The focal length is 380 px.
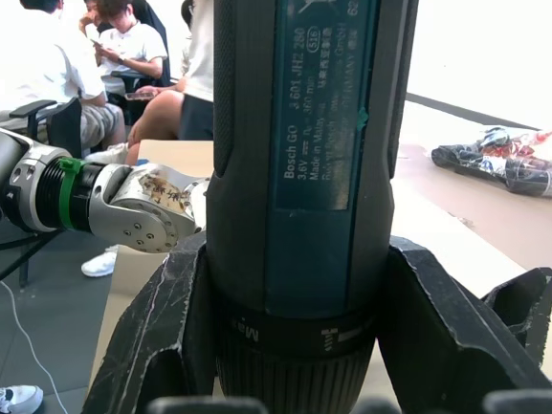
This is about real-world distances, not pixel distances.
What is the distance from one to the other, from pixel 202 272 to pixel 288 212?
0.023 m

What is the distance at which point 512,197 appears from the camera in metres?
0.555

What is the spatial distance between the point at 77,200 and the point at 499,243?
1.381ft

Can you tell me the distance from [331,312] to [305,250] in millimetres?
13

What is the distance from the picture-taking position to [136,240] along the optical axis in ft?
0.851

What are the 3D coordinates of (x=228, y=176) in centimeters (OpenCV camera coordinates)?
(-0.8, -0.5, 6.5)

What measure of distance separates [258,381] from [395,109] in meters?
0.058

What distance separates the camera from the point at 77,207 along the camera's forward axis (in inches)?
9.86

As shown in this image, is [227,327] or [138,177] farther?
[138,177]

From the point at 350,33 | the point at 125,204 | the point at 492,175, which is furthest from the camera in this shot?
the point at 492,175

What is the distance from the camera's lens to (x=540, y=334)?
0.121 metres

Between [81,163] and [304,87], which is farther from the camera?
[81,163]

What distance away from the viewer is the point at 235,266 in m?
0.069

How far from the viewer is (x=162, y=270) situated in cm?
7.2

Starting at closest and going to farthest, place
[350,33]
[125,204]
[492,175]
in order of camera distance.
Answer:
1. [350,33]
2. [125,204]
3. [492,175]

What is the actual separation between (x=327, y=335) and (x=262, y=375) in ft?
0.053

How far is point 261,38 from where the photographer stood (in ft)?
0.189

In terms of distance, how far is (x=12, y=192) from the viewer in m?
0.244

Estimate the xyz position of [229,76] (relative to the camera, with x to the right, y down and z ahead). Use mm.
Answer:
(-8, -21, 61)

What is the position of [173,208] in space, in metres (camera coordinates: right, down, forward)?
(-0.070, 0.002, 0.257)

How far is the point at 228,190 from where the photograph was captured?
0.215ft

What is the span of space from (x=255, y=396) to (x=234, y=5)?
7.3 cm

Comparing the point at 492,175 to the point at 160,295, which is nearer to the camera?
the point at 160,295
